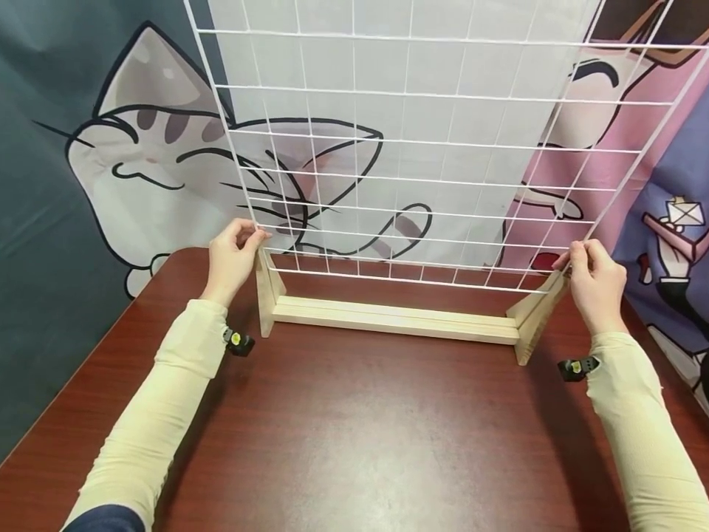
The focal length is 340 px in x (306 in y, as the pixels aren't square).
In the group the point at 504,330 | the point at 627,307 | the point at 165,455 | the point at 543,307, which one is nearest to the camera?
the point at 165,455

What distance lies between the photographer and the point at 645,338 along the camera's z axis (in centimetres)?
64.0

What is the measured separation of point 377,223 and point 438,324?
257mm

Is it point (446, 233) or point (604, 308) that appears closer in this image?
point (604, 308)

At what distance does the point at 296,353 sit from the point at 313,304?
4.05 inches

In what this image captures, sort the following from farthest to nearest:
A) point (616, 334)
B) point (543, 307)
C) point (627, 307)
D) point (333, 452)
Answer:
1. point (627, 307)
2. point (543, 307)
3. point (333, 452)
4. point (616, 334)

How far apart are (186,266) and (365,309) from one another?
0.434 m

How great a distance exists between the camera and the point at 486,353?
1.981 ft

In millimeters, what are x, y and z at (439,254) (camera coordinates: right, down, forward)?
(183, -26, 738)

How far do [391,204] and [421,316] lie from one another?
24.2 cm

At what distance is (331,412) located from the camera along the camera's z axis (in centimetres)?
51.3

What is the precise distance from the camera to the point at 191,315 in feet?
1.411

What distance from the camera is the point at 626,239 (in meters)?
0.649

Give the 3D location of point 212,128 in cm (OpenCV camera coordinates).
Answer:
(-24.2, -26.0, 59.8)

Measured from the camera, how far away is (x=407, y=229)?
2.345 ft

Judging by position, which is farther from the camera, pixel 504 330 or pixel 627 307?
pixel 627 307

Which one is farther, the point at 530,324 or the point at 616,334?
the point at 530,324

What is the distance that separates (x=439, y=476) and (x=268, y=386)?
0.282 metres

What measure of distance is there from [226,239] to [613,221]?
695 mm

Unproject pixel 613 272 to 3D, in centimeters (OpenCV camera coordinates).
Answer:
(32.2, 0.9, 41.6)

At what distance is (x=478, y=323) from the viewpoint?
61.9 centimetres

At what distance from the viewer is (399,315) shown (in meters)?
0.629

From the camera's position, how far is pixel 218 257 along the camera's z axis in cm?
46.4
